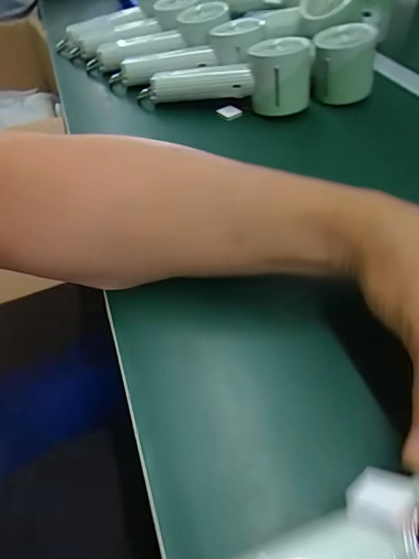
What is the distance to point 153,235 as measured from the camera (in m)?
0.24

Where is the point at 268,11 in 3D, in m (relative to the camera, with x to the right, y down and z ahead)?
(0.079, -0.358, 0.518)

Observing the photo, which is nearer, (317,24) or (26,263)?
(26,263)

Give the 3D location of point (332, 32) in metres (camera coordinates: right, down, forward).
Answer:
(0.133, -0.266, 0.417)

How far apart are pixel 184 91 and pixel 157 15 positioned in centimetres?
16.5

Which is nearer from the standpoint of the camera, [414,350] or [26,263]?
[414,350]

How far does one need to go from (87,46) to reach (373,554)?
0.62m

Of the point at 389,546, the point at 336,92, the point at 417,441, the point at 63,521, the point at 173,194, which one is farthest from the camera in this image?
the point at 336,92

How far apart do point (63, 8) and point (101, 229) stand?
35.63 inches

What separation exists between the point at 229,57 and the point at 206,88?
53 mm

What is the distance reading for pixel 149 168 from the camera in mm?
234

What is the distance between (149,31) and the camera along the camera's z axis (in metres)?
0.52

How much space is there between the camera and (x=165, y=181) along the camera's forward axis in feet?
0.77

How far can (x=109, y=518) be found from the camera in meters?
0.31

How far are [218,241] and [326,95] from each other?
0.978 feet

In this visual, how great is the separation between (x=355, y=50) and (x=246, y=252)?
0.30 m

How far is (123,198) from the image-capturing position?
240 millimetres

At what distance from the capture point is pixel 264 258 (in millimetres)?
232

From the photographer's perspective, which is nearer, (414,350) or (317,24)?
(414,350)

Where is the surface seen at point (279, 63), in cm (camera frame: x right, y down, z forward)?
(6.9, -21.3, 38.2)

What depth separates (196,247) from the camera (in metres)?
0.24

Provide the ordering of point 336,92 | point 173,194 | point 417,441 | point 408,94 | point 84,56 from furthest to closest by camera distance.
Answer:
point 84,56 > point 408,94 > point 336,92 > point 173,194 > point 417,441

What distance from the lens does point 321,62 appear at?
1.357ft
